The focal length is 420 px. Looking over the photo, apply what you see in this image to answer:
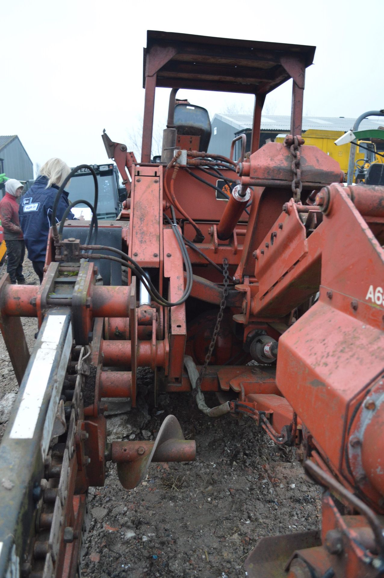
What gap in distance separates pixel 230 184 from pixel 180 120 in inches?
37.4

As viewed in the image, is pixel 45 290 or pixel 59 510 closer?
pixel 59 510

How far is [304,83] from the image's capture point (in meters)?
3.46

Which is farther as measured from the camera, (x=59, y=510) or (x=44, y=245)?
(x=44, y=245)

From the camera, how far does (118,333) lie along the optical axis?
260 cm

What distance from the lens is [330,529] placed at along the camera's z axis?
110 centimetres

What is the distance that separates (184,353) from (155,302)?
483 millimetres

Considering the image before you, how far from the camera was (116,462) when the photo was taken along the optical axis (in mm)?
2164

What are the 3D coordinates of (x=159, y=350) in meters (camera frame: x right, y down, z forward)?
(-0.20, 0.37, 2.53)

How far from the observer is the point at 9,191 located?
253 inches

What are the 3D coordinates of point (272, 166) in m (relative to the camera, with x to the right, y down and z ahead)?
(0.45, -0.69, 2.37)

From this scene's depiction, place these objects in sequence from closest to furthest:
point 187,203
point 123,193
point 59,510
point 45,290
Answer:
point 59,510 < point 45,290 < point 187,203 < point 123,193

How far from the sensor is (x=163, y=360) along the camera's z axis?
2537 millimetres

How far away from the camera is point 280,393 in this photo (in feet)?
9.46

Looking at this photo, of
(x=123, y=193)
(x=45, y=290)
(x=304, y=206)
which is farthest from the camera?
(x=123, y=193)

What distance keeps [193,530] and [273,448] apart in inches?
39.1

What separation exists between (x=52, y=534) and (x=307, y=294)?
5.17 feet

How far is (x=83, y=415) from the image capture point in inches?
75.2

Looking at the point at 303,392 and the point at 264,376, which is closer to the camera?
the point at 303,392

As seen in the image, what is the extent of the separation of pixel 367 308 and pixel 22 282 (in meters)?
6.67

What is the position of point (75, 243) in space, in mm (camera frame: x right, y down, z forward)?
(-547, -213, 1982)

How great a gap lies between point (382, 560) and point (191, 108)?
13.6ft

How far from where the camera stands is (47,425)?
51.8 inches
